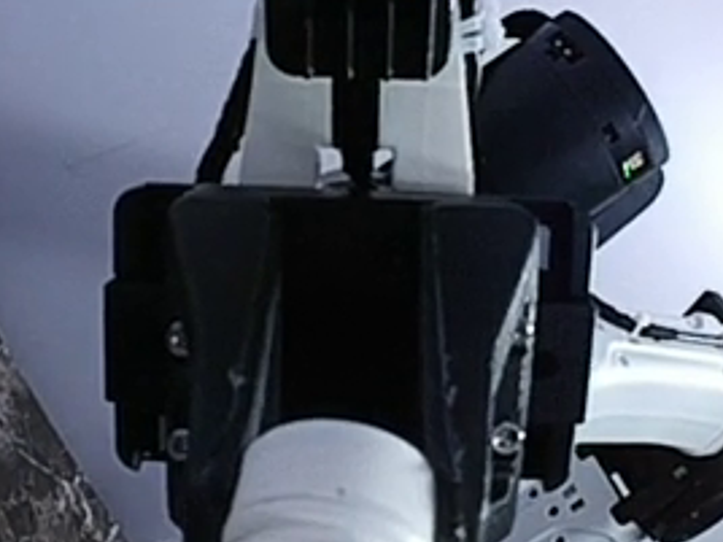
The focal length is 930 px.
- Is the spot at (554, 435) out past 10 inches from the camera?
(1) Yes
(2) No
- (2) No
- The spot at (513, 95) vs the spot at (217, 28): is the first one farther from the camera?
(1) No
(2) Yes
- (1) No
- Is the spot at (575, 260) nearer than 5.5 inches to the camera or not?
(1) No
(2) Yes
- (1) No
